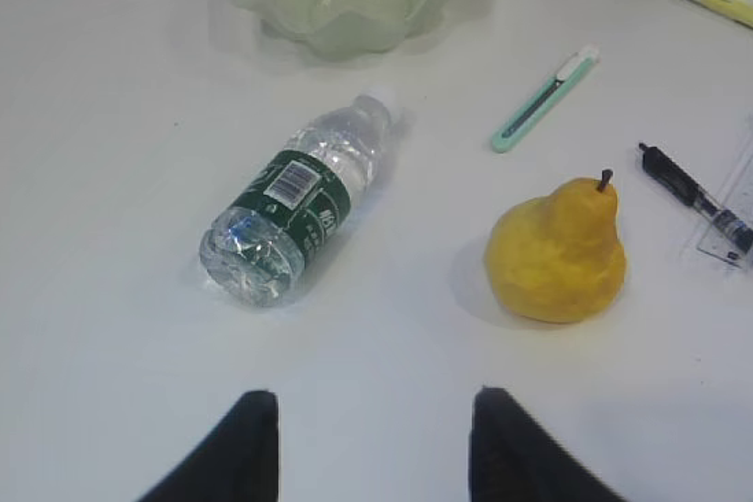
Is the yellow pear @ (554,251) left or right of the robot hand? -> Right.
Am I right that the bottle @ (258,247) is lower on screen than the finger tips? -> No.
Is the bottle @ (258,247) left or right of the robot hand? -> Left.
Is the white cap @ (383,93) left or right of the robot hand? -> Right.
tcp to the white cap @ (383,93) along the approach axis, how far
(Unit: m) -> 0.374 metres.
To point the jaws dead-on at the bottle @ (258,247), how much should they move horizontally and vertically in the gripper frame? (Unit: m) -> 0.062 metres left, then 0.057 metres down.
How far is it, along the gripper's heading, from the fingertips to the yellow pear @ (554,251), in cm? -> 22.5 centimetres.
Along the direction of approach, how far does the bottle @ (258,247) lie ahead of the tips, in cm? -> 25.6 centimetres.
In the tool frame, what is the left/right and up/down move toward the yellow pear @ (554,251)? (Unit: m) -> 0.095 metres right, then 0.048 metres down.
